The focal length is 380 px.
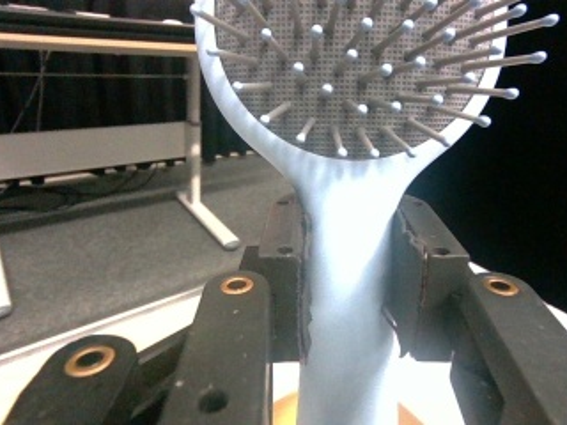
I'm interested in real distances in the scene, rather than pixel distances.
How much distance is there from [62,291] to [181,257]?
15.20 inches

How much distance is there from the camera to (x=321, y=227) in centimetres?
9.0

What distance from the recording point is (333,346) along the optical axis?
0.095 metres

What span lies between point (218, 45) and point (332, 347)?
0.076 meters

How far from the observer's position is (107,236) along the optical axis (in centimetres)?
152.3

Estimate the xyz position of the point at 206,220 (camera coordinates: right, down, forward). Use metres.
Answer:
(-0.316, 0.033, 1.620)

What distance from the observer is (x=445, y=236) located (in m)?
0.081

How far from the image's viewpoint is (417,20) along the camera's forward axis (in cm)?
7.7

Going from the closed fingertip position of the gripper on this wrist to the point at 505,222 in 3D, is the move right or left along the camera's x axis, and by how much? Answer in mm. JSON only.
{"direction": "right", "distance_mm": 273}

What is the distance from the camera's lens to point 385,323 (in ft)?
0.311

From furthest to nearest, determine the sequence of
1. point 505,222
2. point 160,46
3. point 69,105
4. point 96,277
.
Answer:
point 69,105
point 96,277
point 160,46
point 505,222

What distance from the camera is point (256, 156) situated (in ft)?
7.862

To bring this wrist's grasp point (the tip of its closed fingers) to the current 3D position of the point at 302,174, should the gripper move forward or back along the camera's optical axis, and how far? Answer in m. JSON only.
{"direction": "back", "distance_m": 0.024}

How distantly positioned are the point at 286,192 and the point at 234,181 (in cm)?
28.1

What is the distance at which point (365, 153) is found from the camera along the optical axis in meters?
0.084

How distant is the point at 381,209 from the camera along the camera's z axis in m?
0.089

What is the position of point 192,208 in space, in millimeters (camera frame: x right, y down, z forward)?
(-393, -20, 1700)

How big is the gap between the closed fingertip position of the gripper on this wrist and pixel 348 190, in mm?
28

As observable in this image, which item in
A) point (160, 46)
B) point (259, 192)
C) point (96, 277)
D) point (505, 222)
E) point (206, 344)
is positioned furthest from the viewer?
point (259, 192)

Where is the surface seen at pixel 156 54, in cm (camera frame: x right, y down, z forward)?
(-29.6, -37.3, 91.8)

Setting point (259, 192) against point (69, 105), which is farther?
point (259, 192)

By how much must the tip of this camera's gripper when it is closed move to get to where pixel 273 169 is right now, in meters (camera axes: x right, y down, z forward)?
(-0.070, -0.261, 2.148)

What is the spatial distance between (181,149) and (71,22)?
881 millimetres

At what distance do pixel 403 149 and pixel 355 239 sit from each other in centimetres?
2.4

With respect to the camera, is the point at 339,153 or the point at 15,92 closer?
the point at 339,153

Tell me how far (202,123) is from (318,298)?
2044mm

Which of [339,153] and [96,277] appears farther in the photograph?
[96,277]
